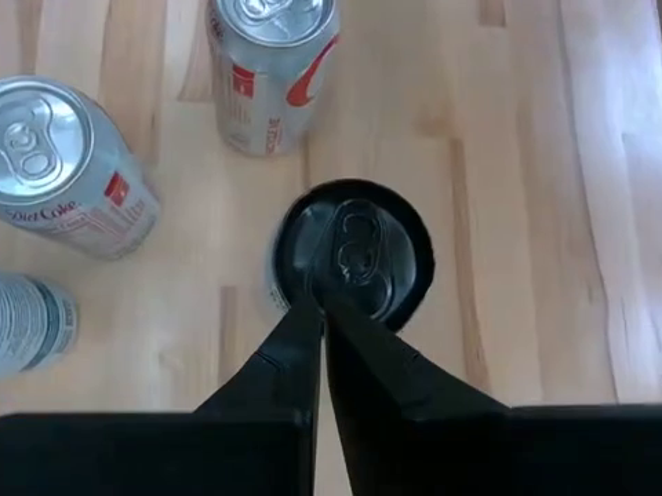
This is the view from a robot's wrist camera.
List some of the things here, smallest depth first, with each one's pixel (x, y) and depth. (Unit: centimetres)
black top can: [362, 241]; 14.8 cm
silver Diet Coke can: [271, 58]; 20.1 cm

